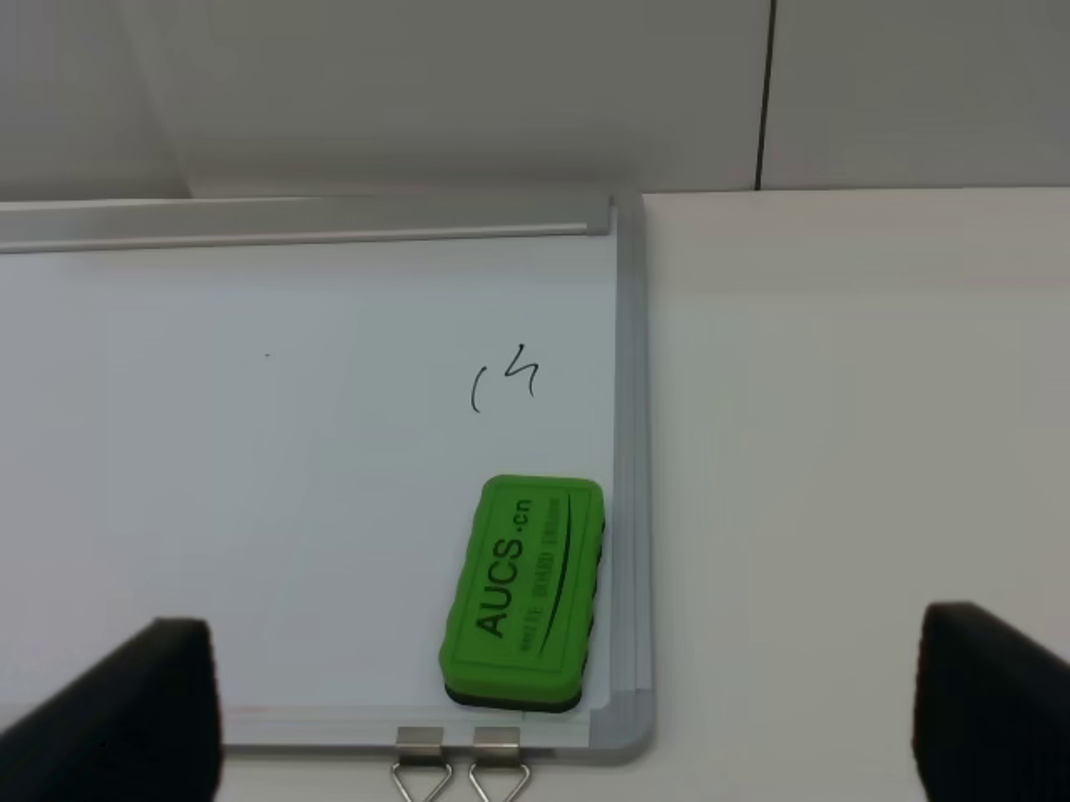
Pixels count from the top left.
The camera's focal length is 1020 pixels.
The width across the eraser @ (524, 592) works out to 2.3 inches.
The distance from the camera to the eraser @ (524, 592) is 16.5 inches.
